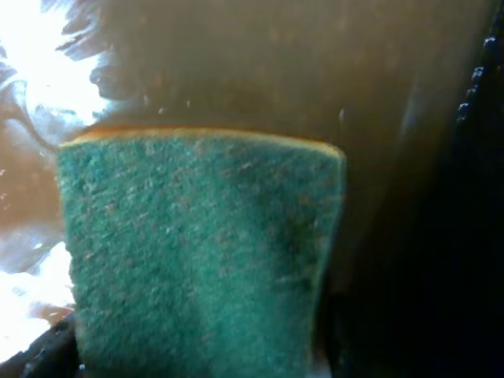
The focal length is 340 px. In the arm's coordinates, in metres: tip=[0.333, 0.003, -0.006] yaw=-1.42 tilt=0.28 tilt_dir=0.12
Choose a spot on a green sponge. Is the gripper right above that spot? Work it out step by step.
Green sponge: at (200, 252)
Where the gripper would land: (217, 310)
Error right in the image ≈ -0.003 m
Error up in the image ≈ 0.025 m
Image right, in the arm's axes = (cos(yaw), sin(yaw)) = (cos(-1.42), sin(-1.42)) = (0.150, -0.989)
Image up, in the arm's axes = (-sin(yaw), cos(yaw)) = (0.989, 0.150)
Move = error right * image right + error up * image up = -0.003 * (0.150, -0.989) + 0.025 * (0.989, 0.150) = (0.024, 0.007) m
Target = tip + move = (0.333, 0.003) + (0.024, 0.007) = (0.357, 0.010) m
Length of the move = sqrt(0.024^2 + 0.007^2) = 0.025 m
Lined up (within 0.02 m)? 0.025 >= 0.02, so no
